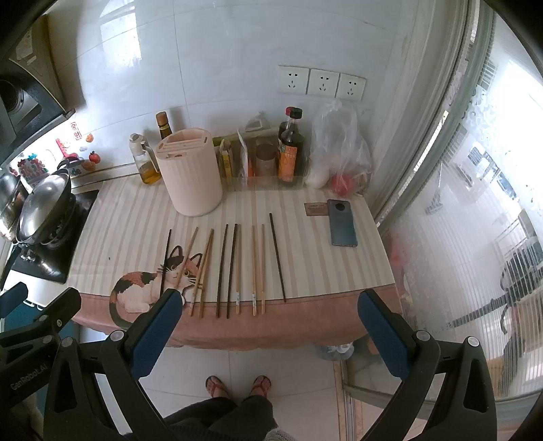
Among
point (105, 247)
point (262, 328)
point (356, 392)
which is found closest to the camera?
point (262, 328)

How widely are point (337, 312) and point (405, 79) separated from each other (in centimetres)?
61.3

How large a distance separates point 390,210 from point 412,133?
27.8 cm

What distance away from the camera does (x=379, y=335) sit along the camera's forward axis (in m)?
0.083

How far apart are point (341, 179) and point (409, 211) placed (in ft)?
0.834

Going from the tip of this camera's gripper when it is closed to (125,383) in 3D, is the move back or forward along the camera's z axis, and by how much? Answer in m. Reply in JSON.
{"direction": "back", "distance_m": 0.087}

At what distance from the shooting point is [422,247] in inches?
20.04

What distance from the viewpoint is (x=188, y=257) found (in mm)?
482

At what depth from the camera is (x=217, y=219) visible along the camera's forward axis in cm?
54.8

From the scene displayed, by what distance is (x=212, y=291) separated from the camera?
44.2 cm

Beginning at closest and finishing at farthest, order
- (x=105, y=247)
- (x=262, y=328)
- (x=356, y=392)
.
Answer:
(x=262, y=328)
(x=105, y=247)
(x=356, y=392)

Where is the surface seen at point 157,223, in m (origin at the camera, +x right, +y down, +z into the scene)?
(-0.323, -0.024, 0.533)

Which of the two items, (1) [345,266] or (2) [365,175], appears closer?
(1) [345,266]

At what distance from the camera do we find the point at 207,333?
0.390m

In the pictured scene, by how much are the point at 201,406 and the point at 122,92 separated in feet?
3.613

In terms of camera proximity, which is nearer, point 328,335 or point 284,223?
point 328,335

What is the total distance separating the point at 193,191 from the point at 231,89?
0.300 meters

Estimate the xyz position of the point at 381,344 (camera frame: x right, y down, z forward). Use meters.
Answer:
(0.052, 0.054, 0.080)

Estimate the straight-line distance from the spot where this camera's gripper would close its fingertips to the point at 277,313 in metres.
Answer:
0.326

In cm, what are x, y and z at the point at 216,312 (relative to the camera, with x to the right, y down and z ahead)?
(-11.7, 17.3, 41.4)

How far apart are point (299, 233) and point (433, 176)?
0.419 metres

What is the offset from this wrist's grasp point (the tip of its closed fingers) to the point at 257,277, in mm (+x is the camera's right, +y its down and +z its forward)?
(-34, 68, 337)

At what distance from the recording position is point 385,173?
1.901 ft

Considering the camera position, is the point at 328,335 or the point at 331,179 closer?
the point at 328,335

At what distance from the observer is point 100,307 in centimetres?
38.2

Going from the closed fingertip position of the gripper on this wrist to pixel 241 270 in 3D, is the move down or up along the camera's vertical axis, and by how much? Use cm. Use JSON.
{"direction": "down", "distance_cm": 5.4}

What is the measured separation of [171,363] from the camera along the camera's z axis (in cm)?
92.6
